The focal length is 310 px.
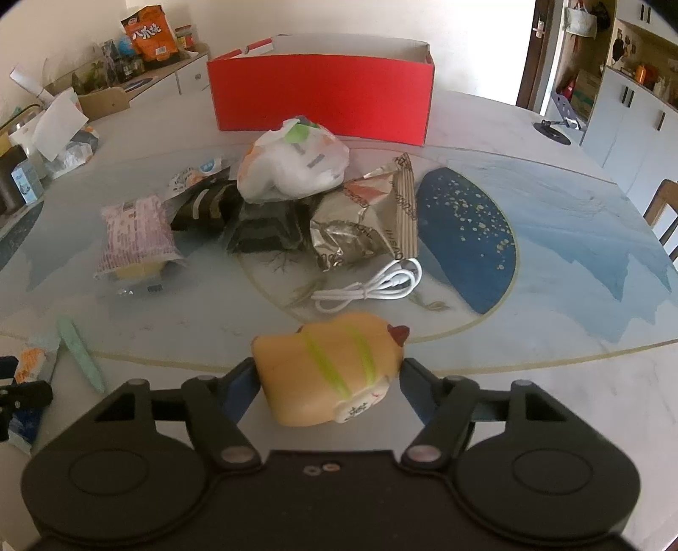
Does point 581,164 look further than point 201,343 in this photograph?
Yes

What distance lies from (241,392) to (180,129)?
0.440 meters

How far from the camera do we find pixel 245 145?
33.0cm

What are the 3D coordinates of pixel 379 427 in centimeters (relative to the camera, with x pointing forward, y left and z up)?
(14.8, -2.5, -7.0)

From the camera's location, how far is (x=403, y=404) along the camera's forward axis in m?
0.154

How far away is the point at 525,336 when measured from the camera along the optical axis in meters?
0.177

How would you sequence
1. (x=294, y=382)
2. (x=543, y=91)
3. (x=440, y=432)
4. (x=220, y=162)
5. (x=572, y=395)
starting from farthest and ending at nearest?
1. (x=543, y=91)
2. (x=220, y=162)
3. (x=572, y=395)
4. (x=294, y=382)
5. (x=440, y=432)

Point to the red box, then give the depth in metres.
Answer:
[321, 98], 0.291 metres

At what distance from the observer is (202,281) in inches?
8.04

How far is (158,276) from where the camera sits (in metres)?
0.200

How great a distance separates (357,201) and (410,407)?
125 mm

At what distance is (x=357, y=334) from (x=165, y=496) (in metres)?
0.091

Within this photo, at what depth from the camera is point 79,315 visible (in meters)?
0.187

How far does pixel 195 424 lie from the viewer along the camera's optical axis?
65 mm

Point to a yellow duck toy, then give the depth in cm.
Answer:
(326, 368), 11.0 cm

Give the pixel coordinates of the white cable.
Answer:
(373, 288)

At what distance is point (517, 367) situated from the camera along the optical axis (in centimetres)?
16.4

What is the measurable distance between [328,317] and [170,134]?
1.268 ft

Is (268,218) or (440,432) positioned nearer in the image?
(440,432)

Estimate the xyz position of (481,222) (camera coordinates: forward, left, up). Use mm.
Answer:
(244, -128, 58)
